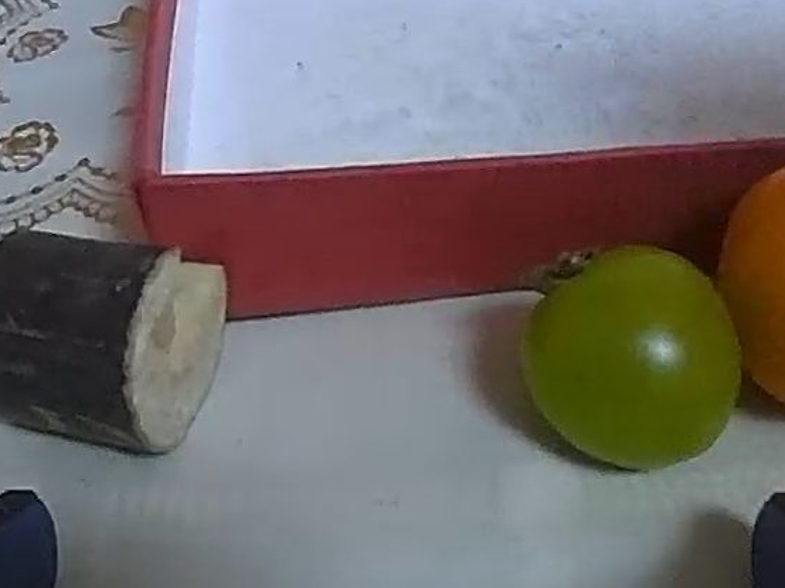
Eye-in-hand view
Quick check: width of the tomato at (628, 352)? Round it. About 3 cm
